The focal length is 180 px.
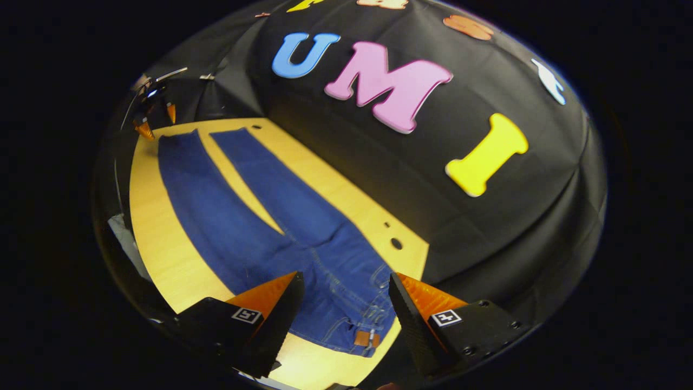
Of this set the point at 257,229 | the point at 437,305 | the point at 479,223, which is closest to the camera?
the point at 437,305

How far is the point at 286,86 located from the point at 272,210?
22.94 inches

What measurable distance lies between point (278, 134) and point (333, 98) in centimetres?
35.0

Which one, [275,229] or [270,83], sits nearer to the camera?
[275,229]

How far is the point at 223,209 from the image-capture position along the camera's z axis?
12.73 inches

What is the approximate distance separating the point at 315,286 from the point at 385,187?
43.6 cm

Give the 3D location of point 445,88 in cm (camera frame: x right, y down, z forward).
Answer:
(26.7, -34.1, 32.2)

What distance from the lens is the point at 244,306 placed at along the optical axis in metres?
0.07

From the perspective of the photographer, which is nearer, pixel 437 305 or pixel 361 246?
pixel 437 305

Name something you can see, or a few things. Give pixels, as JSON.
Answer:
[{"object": "waist", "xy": [357, 338]}]

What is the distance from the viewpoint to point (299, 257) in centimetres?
33.5

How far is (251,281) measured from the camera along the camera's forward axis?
23.8 centimetres

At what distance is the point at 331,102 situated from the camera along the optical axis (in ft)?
1.66

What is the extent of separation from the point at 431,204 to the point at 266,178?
0.54 metres

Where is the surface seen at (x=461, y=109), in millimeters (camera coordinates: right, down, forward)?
(313, -279, 339)

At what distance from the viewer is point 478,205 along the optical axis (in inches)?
17.74

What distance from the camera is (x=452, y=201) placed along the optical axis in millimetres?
495

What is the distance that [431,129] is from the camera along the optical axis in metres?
0.42
